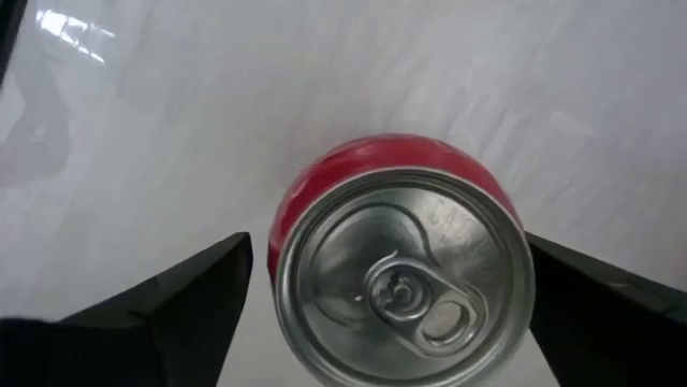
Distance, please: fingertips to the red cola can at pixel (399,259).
Approx. 3.0 cm
